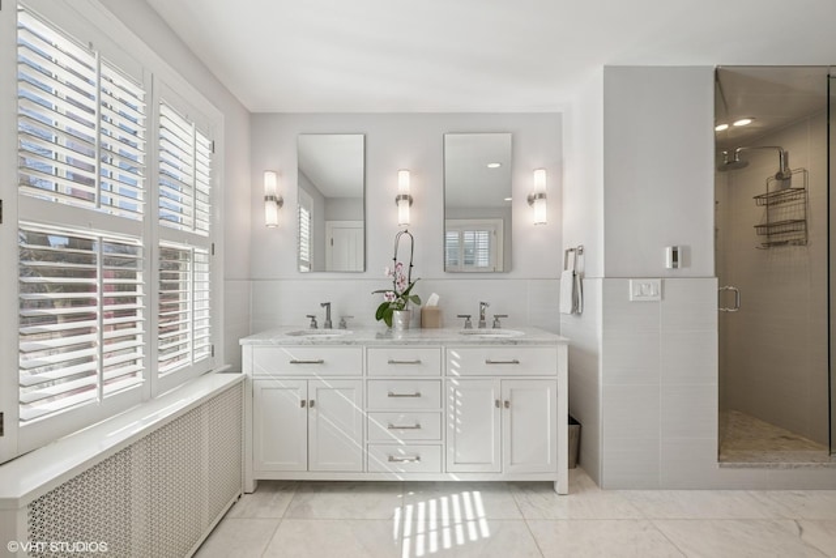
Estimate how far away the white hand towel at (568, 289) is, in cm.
280.2
